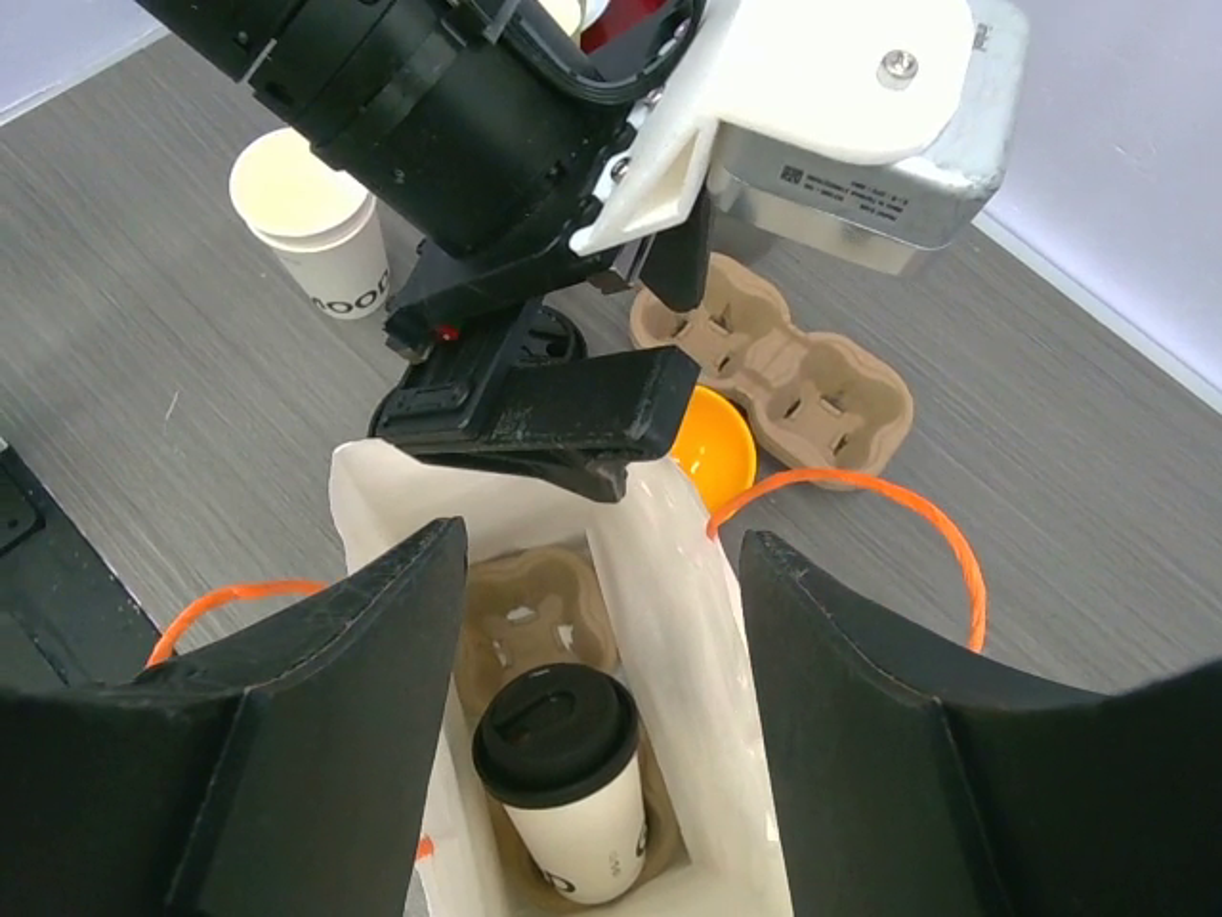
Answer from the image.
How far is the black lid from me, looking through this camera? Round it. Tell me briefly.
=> The camera is 0.37 meters from the black lid.
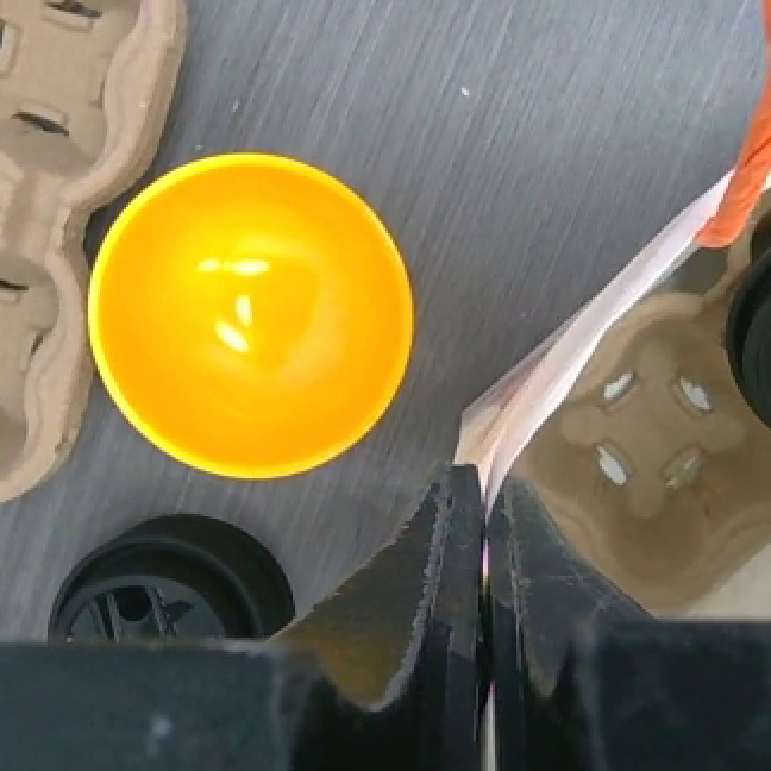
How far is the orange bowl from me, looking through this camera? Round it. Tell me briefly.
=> The camera is 0.35 meters from the orange bowl.
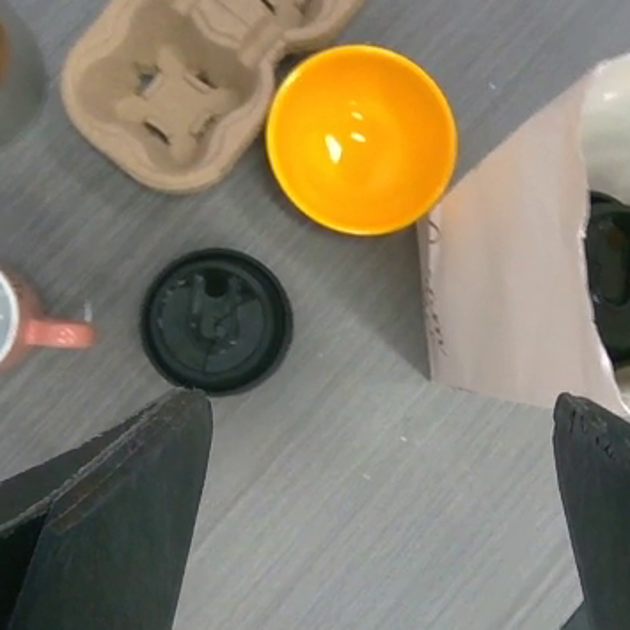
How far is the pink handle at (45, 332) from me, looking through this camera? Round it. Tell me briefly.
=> The camera is 0.36 meters from the pink handle at (45, 332).
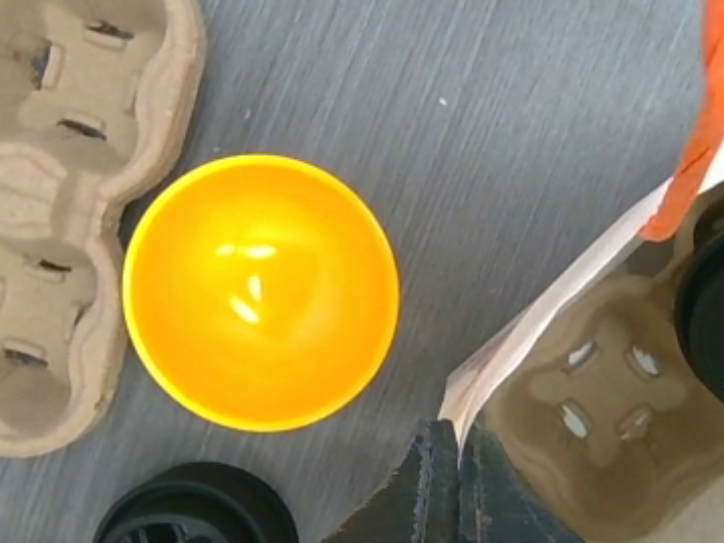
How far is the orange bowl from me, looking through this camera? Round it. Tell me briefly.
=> The camera is 0.35 meters from the orange bowl.
